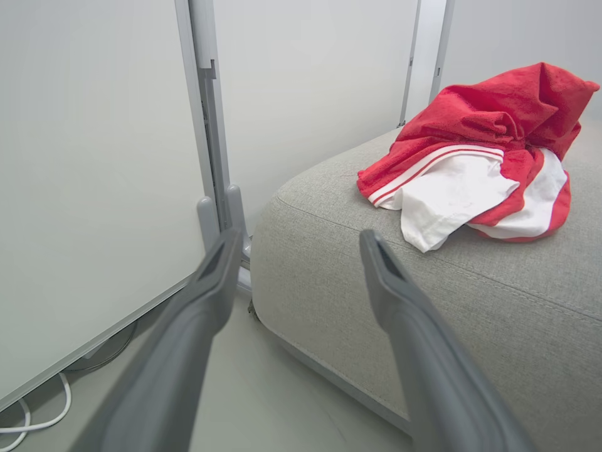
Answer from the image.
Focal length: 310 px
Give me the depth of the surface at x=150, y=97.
49.5 cm.

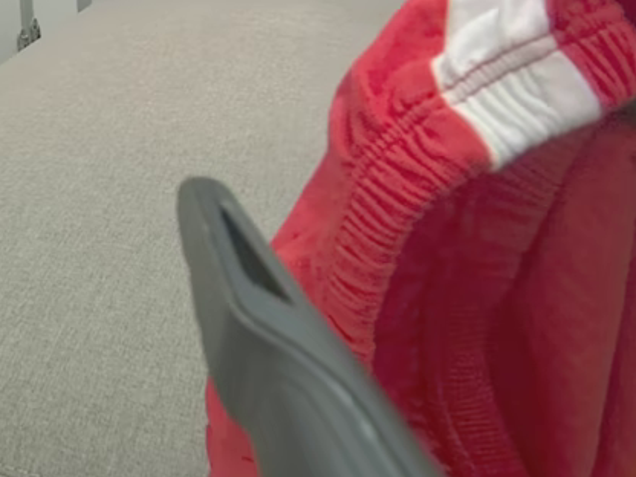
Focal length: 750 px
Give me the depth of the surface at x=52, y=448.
34.2 cm.

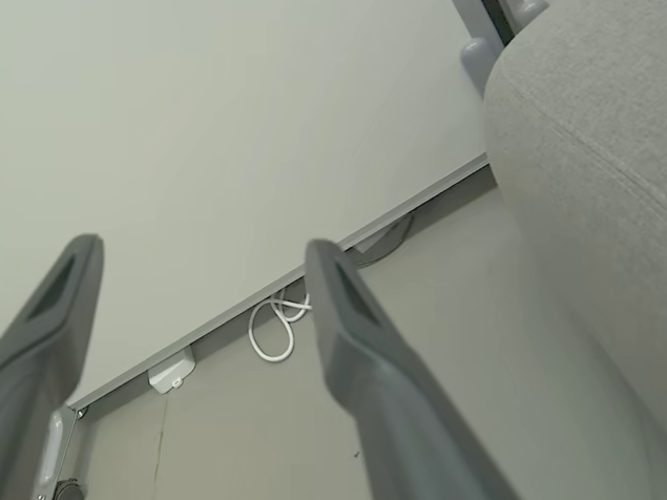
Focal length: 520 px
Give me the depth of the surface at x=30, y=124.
64.2 cm.

